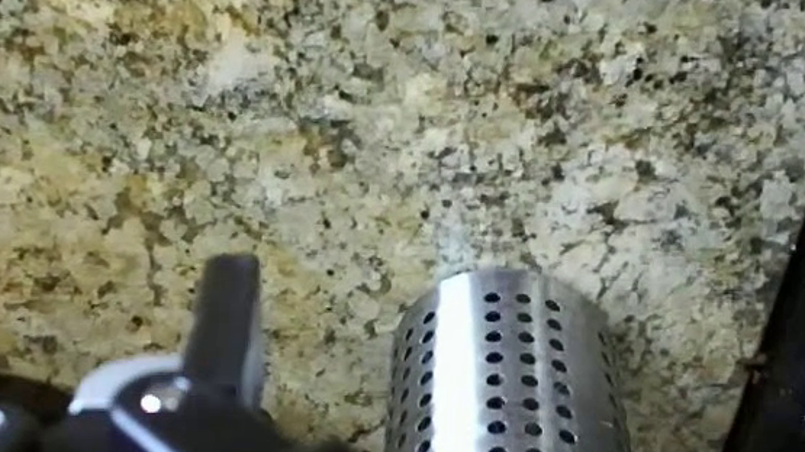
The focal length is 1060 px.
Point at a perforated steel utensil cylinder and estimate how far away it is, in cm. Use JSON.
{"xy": [505, 415], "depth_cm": 45.6}
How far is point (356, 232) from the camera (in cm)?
54.9
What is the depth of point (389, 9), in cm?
48.2
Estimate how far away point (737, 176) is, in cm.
51.2
